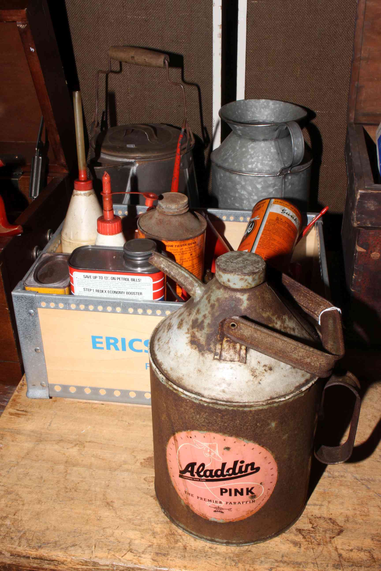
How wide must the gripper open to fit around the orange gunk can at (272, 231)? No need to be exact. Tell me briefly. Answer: Just about 3 inches.
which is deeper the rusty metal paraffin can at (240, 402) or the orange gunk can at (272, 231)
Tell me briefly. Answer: The orange gunk can sits farther back.
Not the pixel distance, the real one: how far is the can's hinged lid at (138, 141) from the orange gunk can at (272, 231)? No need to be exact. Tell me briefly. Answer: 14 inches or so.
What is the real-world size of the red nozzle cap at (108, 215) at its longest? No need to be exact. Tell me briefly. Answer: It measures roughly 3 inches.
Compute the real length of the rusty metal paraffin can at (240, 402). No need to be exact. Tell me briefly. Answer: 12 inches or so.
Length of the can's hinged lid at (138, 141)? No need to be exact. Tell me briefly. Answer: Roughly 6 inches.
